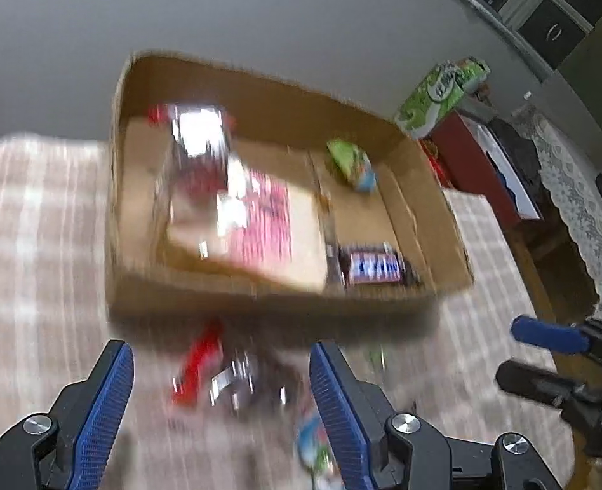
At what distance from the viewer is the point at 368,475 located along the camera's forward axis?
0.072 meters

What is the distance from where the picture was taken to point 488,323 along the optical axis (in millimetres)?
380

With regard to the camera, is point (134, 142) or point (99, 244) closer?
point (99, 244)

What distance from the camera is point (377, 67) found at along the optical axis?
810mm

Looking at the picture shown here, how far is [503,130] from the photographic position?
1.032 meters

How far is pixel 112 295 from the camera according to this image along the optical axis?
168mm

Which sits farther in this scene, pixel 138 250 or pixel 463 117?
pixel 463 117

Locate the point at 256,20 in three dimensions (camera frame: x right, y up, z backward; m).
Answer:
(-0.062, 0.398, -0.613)

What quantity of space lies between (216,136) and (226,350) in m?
0.119

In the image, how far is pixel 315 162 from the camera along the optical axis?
337mm

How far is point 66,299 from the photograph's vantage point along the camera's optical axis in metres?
0.181

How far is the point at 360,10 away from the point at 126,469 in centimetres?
78.3

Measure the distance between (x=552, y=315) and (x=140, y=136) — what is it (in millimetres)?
1307

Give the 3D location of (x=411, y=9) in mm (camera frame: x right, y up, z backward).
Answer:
(252, 477, -686)

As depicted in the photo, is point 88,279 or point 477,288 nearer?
point 88,279

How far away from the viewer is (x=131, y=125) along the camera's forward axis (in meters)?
0.257

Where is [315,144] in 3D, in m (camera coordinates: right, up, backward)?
(0.014, 0.088, -0.339)

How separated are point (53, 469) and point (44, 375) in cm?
12.7

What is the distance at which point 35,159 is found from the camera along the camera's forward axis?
208 millimetres

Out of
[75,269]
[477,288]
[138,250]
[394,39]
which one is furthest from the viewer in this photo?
[394,39]

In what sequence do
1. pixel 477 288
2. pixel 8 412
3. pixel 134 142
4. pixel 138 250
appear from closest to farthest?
pixel 8 412 < pixel 138 250 < pixel 134 142 < pixel 477 288

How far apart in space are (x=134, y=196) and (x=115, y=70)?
0.505 meters

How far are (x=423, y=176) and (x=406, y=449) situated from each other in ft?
0.959
